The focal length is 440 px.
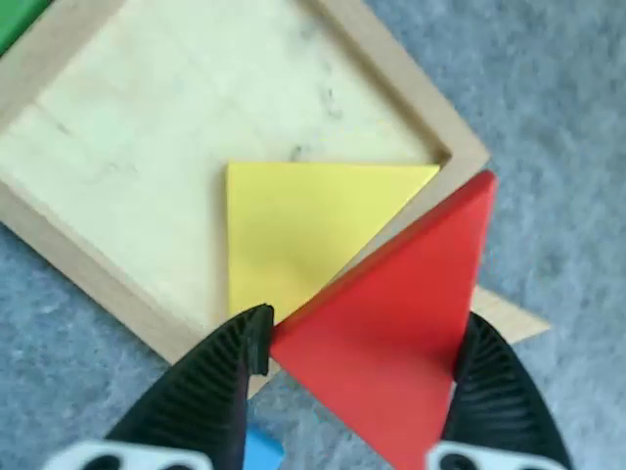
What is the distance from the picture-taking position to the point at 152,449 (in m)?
0.073

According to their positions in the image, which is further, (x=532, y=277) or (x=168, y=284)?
(x=532, y=277)

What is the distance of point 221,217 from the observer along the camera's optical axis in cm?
14.0

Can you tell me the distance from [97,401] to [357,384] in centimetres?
8.9

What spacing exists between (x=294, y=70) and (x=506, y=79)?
0.235ft

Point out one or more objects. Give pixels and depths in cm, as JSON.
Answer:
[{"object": "red triangle", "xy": [396, 324], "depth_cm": 10.6}, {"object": "yellow triangle", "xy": [294, 230], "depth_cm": 13.7}]

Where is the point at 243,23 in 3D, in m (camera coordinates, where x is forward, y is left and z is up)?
(0.132, 0.024, 0.063)

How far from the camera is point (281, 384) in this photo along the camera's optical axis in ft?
0.503

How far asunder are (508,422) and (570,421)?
0.114 m

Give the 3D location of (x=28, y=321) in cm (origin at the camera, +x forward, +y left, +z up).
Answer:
(13.8, 9.2, -2.7)

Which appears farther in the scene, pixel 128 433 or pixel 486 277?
pixel 486 277

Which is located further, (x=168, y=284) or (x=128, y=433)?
(x=168, y=284)

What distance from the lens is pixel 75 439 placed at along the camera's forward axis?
0.144 meters

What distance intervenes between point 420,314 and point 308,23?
0.091 m

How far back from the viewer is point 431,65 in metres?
0.145

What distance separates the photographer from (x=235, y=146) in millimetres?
138

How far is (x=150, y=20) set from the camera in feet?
0.422

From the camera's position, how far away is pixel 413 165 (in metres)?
0.143
